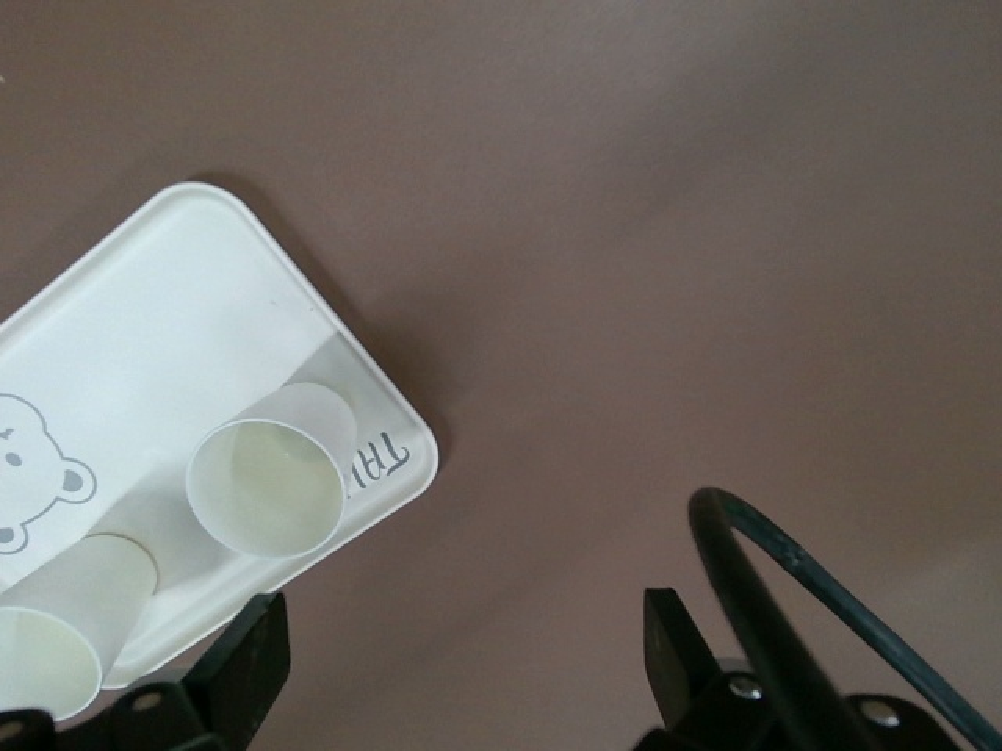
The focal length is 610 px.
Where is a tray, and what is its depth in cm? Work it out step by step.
Position in the image: (185, 316)
Edge pixels: (37, 294), (279, 588)
Size in pixels = √((279 − 37)² + (588 − 294)²) = 381 px
Physical size ≈ 22.3 cm
Distance = focal length × physical size / size in pixels = 610 × 22.3 / 381 = 35.7 cm
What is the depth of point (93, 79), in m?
0.303
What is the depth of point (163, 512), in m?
0.382
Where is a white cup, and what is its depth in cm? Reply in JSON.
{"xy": [238, 485], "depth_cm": 32.5}
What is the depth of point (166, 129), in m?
0.312
